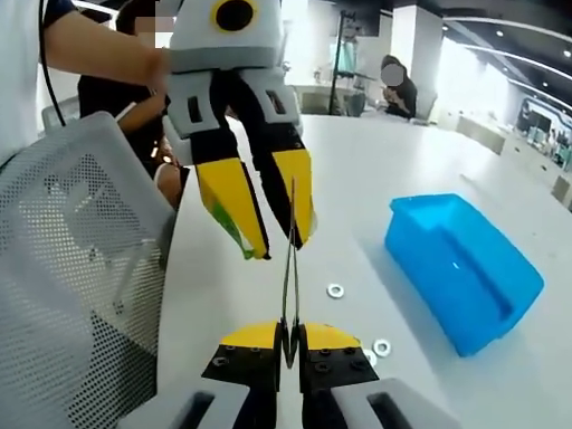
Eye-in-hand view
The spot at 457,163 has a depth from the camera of 0.50 m.
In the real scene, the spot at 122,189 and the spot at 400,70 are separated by 2.37 m, point to point.
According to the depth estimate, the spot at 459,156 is 0.57 m from the camera.
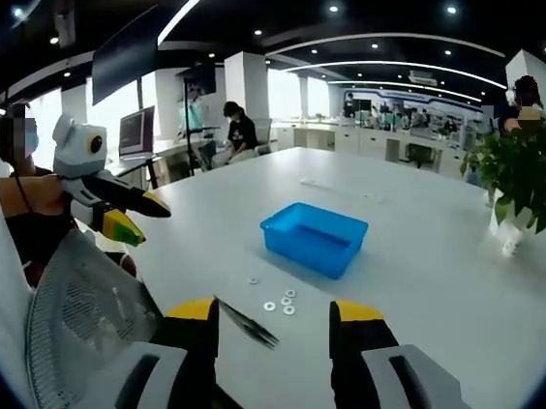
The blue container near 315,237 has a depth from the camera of 0.41 m.
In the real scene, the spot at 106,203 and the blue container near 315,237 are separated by 0.37 m, point to point.
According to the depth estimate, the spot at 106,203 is 0.17 m from the camera.
